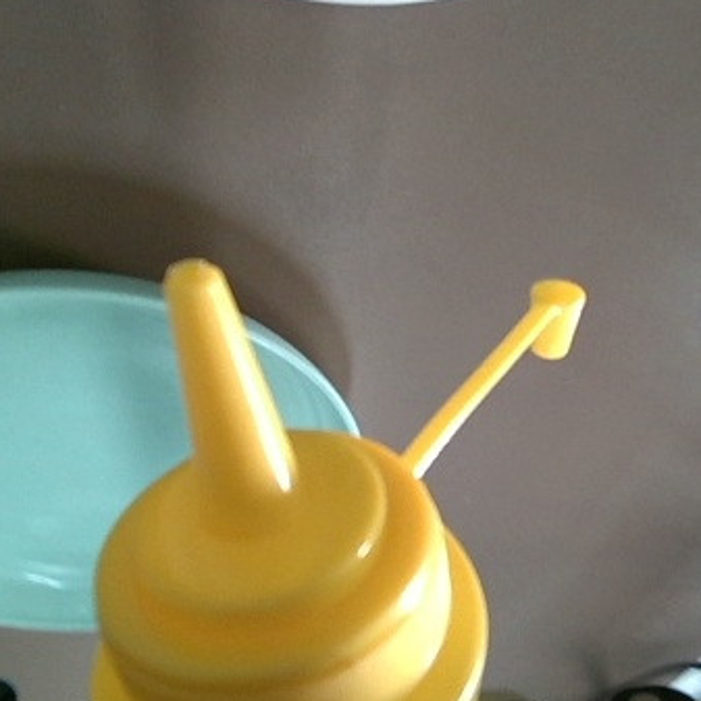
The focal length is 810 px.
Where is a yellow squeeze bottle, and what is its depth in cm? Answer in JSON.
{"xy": [294, 604], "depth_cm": 8.6}
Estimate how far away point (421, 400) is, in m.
0.320
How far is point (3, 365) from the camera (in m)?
0.258
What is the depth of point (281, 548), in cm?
9.0
